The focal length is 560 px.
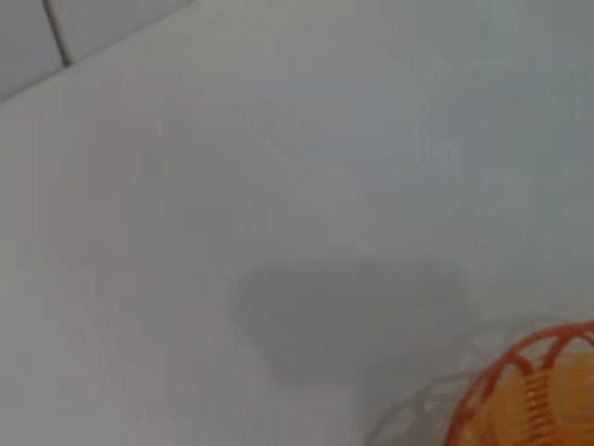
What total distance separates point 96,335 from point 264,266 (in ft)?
0.259

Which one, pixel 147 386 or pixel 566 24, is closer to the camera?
pixel 147 386

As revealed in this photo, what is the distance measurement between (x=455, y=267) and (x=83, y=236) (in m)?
0.177

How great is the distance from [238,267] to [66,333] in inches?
3.10

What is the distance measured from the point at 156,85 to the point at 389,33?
151 mm

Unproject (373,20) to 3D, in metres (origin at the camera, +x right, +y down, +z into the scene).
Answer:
(0.054, -0.134, 0.371)

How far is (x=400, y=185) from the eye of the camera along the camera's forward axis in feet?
0.961

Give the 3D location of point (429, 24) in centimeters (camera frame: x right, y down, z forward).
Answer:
(9.0, -13.0, 36.9)

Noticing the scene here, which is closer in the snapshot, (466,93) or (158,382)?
(158,382)

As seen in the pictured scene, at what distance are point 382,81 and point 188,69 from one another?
0.382 feet

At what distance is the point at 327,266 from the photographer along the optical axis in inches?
10.43

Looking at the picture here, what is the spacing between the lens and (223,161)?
0.988ft

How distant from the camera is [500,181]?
0.967ft

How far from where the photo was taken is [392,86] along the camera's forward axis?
1.101ft

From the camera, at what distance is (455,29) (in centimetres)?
36.7

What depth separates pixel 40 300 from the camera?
0.253 meters

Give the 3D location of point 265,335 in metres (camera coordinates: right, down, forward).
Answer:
(-0.011, 0.048, 0.244)

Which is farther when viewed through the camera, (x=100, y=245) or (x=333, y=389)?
(x=100, y=245)

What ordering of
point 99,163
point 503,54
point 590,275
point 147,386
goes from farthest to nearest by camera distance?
point 503,54
point 99,163
point 590,275
point 147,386

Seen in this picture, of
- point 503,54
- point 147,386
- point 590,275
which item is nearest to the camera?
point 147,386

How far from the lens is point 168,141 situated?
30.8cm

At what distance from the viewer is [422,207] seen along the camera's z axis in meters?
0.285

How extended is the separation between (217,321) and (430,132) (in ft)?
0.520
